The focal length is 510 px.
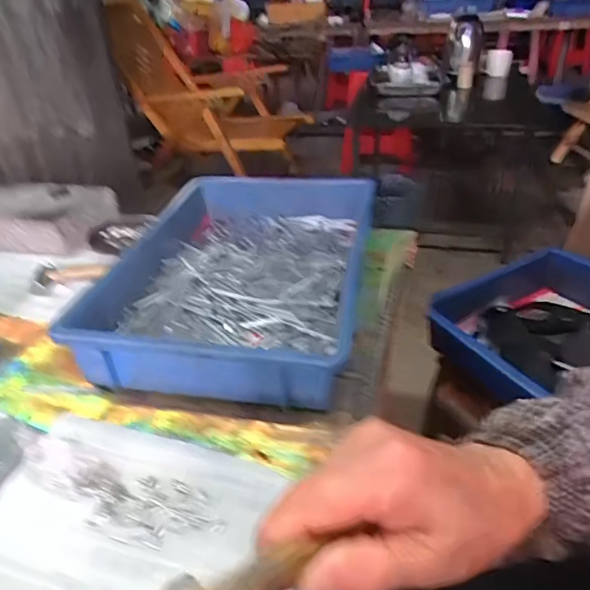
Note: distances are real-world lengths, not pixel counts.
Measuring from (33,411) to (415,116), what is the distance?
1.87m

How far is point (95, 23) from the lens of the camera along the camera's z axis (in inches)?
68.50

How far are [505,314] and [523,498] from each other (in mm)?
572

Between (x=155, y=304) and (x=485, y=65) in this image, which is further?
(x=485, y=65)

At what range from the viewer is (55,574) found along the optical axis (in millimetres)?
372

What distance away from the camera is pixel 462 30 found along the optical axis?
1631 mm

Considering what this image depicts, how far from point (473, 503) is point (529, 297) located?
681 mm

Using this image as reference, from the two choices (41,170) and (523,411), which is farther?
(41,170)

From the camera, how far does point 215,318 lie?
0.62m

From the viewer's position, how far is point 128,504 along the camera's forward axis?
423mm

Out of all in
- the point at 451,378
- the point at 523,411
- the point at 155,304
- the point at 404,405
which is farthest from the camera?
the point at 404,405

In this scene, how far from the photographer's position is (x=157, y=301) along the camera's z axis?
2.113ft

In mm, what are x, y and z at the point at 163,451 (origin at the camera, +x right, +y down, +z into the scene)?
(-119, 141, 465)

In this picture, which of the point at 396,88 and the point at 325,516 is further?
the point at 396,88

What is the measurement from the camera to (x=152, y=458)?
0.46m

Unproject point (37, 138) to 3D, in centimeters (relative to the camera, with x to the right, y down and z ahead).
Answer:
(-82.3, -49.8, 164.2)

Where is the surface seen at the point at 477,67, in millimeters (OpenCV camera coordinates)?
(681, -848, 1918)

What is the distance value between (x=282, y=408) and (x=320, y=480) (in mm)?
291

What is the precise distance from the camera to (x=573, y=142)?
7.880 ft

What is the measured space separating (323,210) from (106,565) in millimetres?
599

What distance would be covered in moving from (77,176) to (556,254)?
157.9 cm

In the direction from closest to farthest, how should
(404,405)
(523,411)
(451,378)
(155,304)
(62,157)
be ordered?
(523,411) → (155,304) → (451,378) → (404,405) → (62,157)

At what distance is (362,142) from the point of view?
9.351ft
